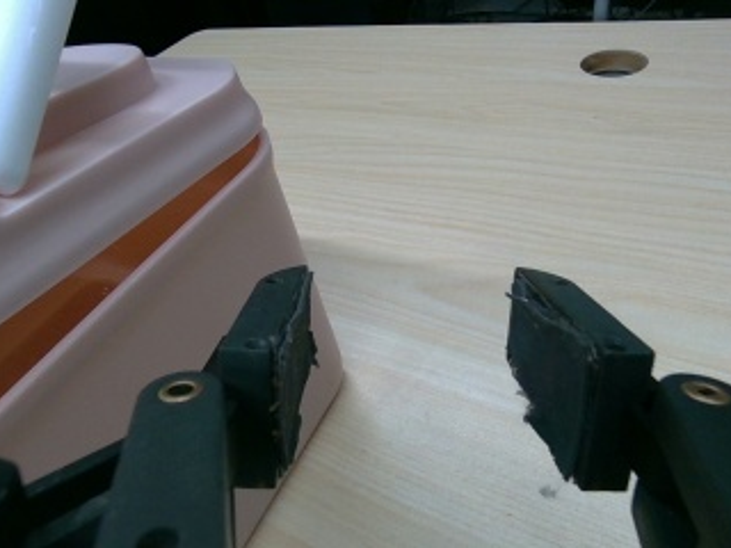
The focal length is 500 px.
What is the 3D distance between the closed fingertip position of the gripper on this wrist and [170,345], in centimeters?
6.1

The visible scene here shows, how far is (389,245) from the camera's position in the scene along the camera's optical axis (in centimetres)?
29.6

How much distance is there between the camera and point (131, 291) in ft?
0.37

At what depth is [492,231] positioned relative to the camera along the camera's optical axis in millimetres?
287

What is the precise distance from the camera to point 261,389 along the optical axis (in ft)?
0.23

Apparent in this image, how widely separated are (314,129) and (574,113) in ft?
0.66

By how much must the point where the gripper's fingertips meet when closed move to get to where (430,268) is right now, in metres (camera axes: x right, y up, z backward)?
(0.027, 0.010, -0.164)

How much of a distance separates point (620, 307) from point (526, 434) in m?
0.08

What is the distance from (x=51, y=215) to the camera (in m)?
0.11

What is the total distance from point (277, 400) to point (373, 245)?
230 millimetres

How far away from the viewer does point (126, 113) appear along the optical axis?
0.13m

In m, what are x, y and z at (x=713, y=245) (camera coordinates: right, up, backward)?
(0.176, 0.014, -0.248)

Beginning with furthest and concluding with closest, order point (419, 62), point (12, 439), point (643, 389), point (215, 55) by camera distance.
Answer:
point (215, 55)
point (419, 62)
point (12, 439)
point (643, 389)

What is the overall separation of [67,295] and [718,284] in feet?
0.86

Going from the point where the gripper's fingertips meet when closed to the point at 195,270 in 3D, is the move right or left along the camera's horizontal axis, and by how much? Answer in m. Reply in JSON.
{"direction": "left", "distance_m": 0.054}

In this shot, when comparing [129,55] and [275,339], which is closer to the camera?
[275,339]

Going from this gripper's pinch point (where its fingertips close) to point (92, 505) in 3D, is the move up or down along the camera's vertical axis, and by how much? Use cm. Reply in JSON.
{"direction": "down", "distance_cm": 2.3}

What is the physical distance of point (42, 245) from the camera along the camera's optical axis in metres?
0.11

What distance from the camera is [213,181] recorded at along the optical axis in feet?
0.46

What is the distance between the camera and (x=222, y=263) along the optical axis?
13.8cm

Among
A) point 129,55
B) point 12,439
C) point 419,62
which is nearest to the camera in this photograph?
point 12,439

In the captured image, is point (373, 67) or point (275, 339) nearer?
point (275, 339)

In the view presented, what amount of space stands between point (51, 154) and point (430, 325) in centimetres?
17.8

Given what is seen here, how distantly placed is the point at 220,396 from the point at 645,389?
0.06 metres

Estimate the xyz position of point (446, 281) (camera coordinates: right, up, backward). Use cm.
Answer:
(4.4, -0.4, -26.7)

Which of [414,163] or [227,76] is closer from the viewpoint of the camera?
[227,76]

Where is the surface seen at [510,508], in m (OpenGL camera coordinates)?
(0.054, -0.087, -0.183)
